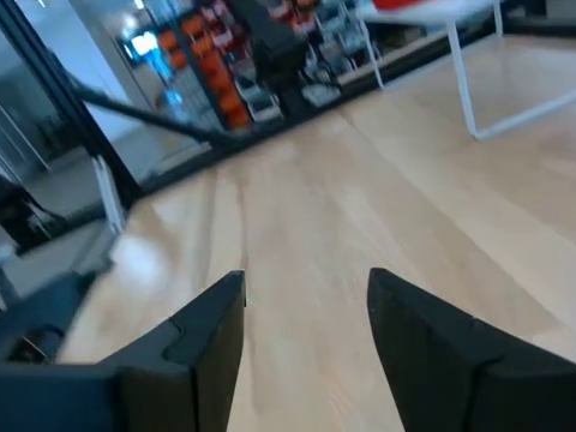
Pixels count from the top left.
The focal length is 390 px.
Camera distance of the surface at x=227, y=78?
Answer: Approx. 2705 millimeters
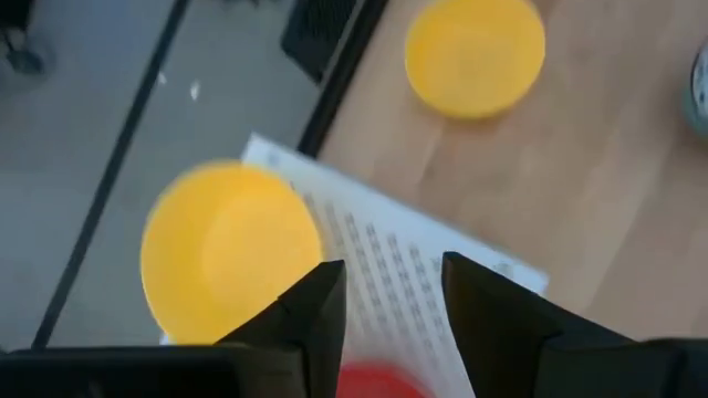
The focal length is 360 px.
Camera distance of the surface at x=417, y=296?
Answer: Approx. 227 millimeters
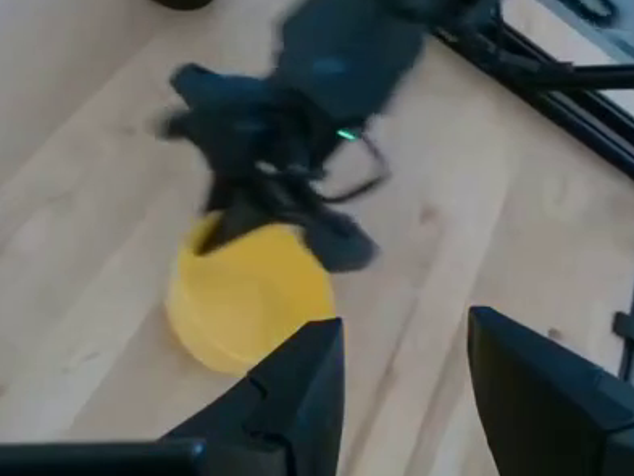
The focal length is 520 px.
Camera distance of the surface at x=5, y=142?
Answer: Approx. 409 millimeters
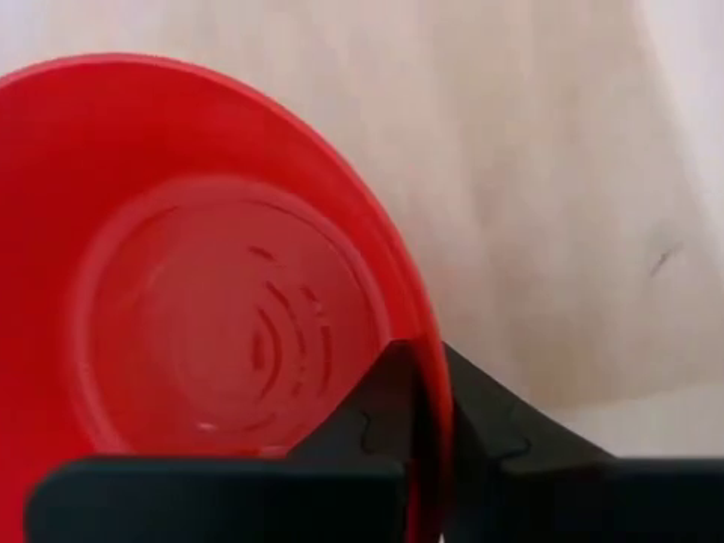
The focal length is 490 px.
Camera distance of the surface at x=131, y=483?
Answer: Approx. 35 millimeters
